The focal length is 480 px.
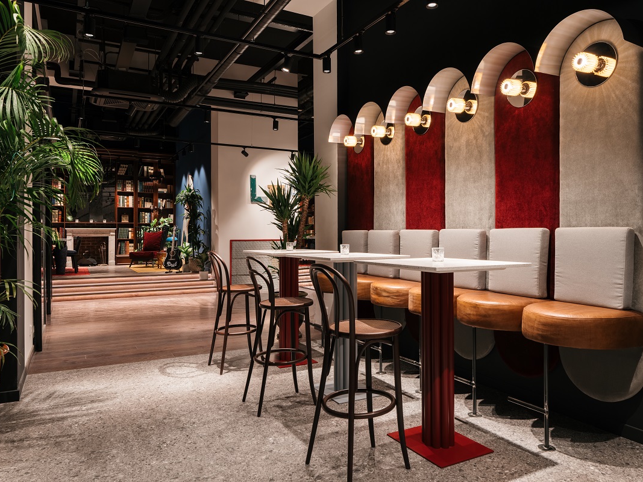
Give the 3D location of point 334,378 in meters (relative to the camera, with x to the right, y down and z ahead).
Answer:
(0.09, 0.92, 3.23)

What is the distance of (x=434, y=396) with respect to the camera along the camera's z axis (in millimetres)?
2475

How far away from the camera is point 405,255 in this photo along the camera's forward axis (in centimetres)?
368

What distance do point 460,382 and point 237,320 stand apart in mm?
3602

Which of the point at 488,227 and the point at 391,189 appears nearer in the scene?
the point at 488,227

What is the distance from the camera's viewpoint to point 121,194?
14876 mm

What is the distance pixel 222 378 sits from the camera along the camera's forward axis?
3904 mm

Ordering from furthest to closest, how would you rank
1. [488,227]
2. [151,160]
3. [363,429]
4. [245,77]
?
[151,160] > [245,77] > [488,227] > [363,429]

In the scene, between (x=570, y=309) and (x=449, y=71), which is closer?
(x=570, y=309)

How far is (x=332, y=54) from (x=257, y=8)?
1.84 meters

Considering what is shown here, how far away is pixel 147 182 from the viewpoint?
50.0 feet

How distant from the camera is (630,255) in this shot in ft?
8.81

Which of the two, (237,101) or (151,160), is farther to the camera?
(151,160)

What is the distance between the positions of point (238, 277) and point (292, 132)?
3.65 metres

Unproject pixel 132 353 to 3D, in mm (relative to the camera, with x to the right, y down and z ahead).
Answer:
(-1841, 1104, 4771)

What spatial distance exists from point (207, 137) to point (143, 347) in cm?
748

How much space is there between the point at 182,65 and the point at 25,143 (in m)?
6.52

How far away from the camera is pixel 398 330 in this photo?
2401 mm

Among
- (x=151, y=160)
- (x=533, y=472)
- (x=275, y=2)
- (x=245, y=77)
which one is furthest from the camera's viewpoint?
(x=151, y=160)

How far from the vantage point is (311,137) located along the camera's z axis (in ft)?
39.6

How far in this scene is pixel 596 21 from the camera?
3.01 m

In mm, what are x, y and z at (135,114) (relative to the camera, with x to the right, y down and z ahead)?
(-4346, -2963, 11445)

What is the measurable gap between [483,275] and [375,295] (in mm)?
969
